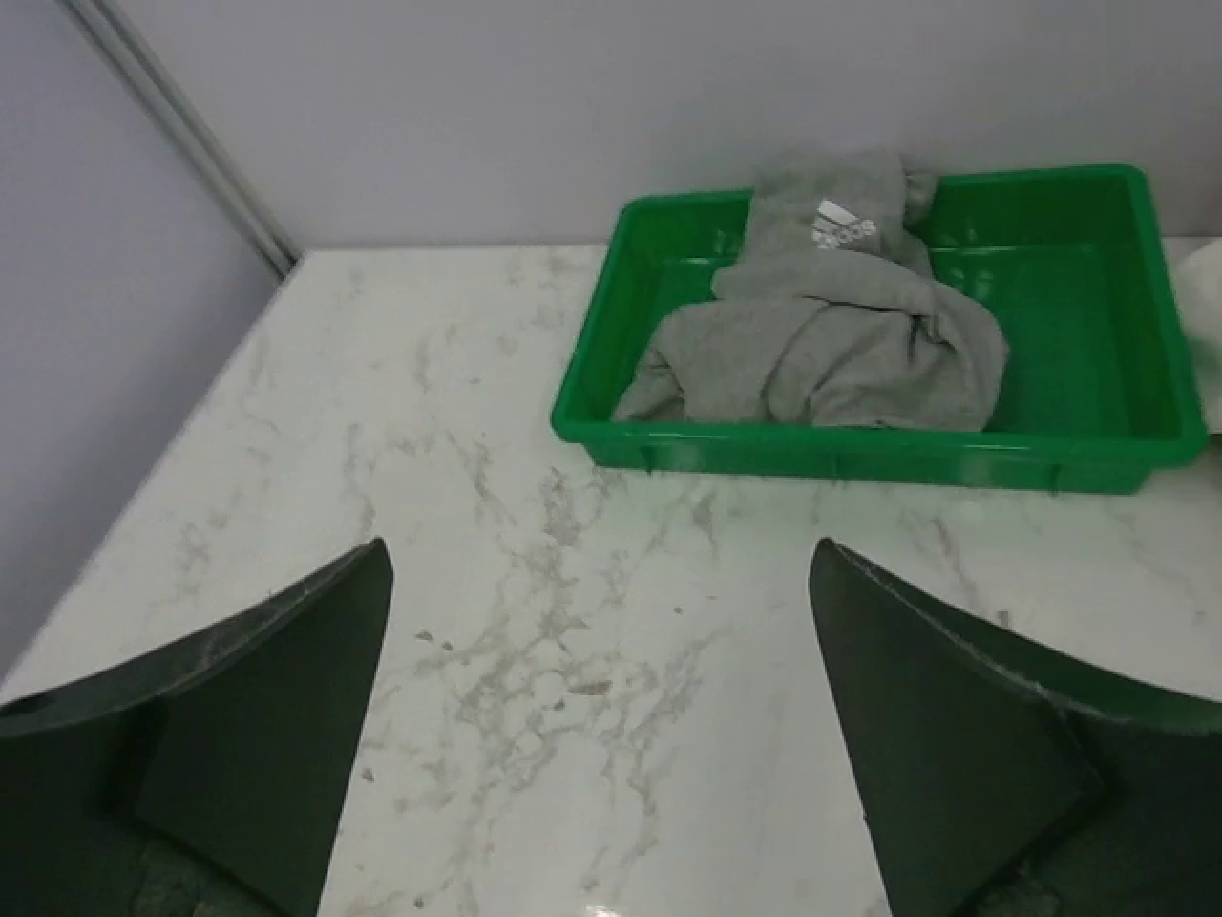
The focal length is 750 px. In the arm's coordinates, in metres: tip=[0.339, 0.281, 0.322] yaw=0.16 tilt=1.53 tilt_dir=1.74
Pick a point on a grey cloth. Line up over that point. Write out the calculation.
Grey cloth: at (833, 329)
Spot straight below the gripper: (748, 854)
Gap right in the picture: about 0.094 m
Gap up in the picture: about 0.273 m
Picture right, in the arm's axes = (cos(yaw), sin(yaw)) = (cos(0.16), sin(0.16)) = (0.987, 0.159)
Picture up, in the arm's axes = (-sin(yaw), cos(yaw)) = (-0.159, 0.987)
Move = gap right * picture right + gap up * picture up = 0.094 * (0.987, 0.159) + 0.273 * (-0.159, 0.987) = (0.049, 0.284) m
New position = tip + move = (0.339, 0.281) + (0.049, 0.284) = (0.388, 0.565) m
Length of the move = sqrt(0.049^2 + 0.284^2) = 0.288 m
Lined up before the move (within 0.02 m)? 0.288 >= 0.02, so no
